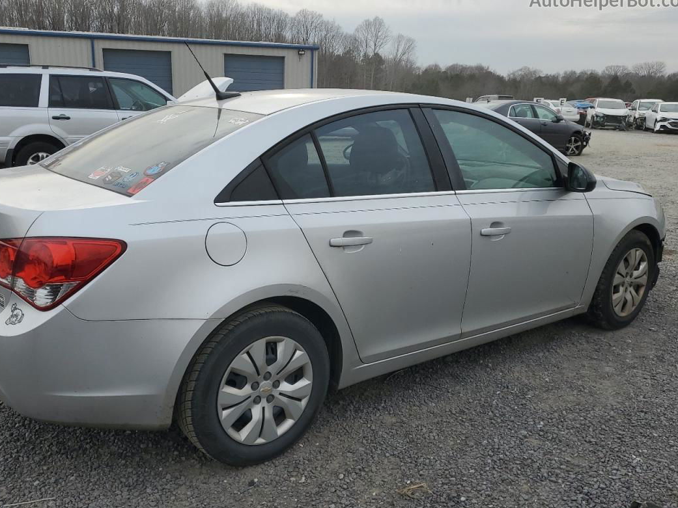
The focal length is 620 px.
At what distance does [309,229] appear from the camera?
106 inches

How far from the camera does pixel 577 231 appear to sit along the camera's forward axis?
3837 millimetres

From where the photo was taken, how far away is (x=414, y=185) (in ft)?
10.4

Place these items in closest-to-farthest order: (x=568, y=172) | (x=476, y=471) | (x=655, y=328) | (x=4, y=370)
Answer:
(x=4, y=370) → (x=476, y=471) → (x=568, y=172) → (x=655, y=328)

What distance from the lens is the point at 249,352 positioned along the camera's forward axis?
254 centimetres

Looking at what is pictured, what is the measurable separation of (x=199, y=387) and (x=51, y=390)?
538 mm

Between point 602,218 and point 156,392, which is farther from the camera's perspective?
point 602,218

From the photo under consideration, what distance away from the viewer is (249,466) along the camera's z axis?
2.70 m

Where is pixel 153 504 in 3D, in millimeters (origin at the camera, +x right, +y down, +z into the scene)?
(-739, 998, 2457)

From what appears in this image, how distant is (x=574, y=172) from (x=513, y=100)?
1378 cm

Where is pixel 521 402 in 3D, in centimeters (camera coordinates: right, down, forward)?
(99, 81, 340)

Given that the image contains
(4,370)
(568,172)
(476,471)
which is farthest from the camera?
(568,172)

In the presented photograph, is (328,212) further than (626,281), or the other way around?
(626,281)

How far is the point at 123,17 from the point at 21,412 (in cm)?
7051

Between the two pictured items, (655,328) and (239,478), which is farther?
(655,328)

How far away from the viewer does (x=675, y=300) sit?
5191 mm

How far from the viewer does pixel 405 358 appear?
10.4ft

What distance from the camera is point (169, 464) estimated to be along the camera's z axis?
2.71 metres

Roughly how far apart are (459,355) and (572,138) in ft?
49.4

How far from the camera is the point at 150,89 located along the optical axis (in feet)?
33.9

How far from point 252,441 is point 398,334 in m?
0.90

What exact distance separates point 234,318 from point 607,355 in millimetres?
2688

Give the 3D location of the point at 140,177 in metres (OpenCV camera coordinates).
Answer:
(-0.83, -0.32, 2.58)
